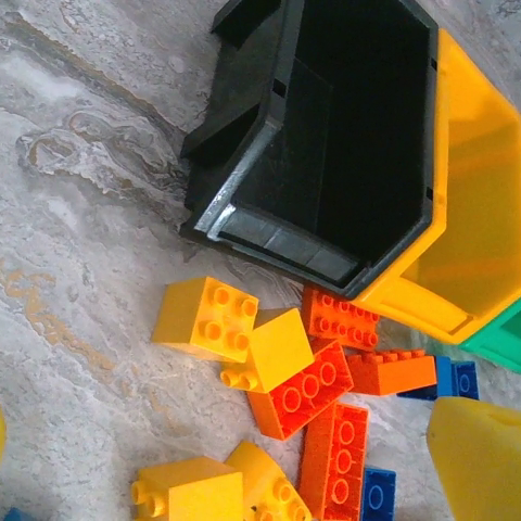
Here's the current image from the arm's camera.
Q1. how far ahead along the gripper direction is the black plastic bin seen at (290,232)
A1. The along-axis distance from the fingertips to the black plastic bin seen at (290,232) works out to 13.4 cm.

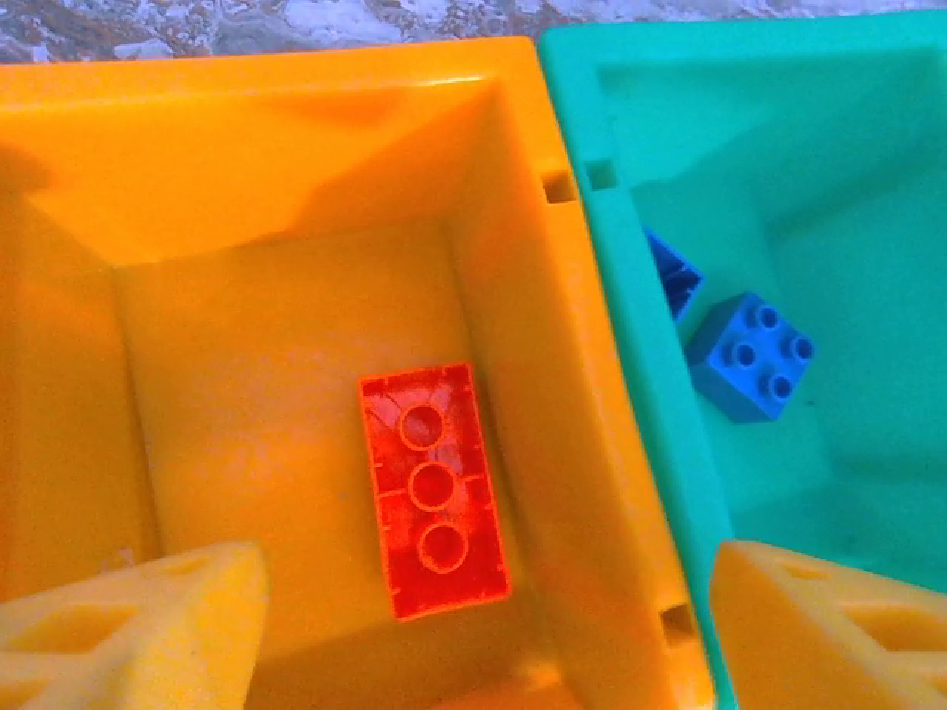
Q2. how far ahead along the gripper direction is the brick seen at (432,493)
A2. The along-axis distance from the fingertips to the brick seen at (432,493) works out to 5.6 cm.

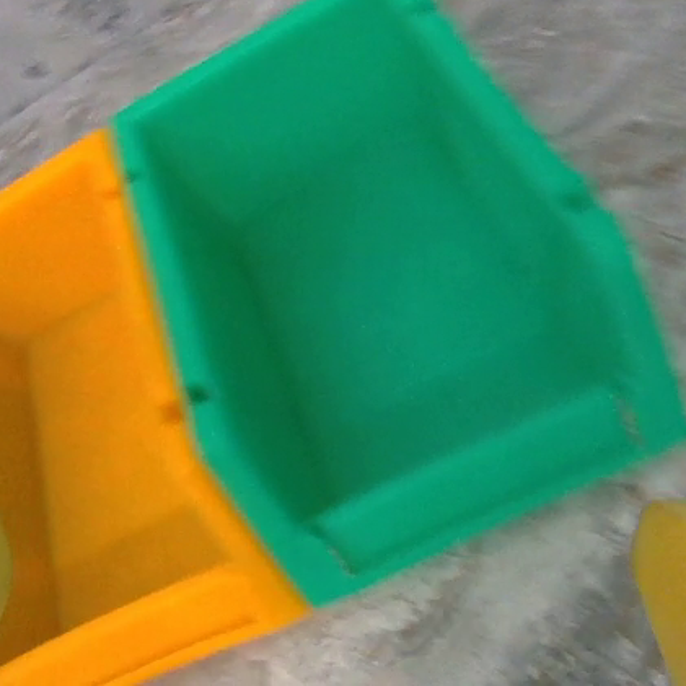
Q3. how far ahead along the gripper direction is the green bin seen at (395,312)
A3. The along-axis distance from the fingertips to the green bin seen at (395,312) works out to 15.4 cm.

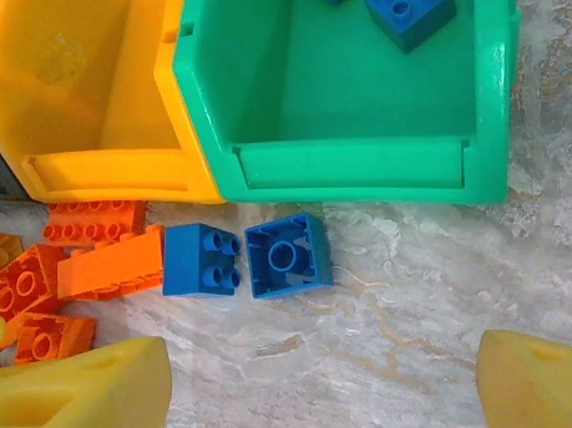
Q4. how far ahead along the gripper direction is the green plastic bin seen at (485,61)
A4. The along-axis distance from the fingertips to the green plastic bin seen at (485,61) works out to 8.2 cm.

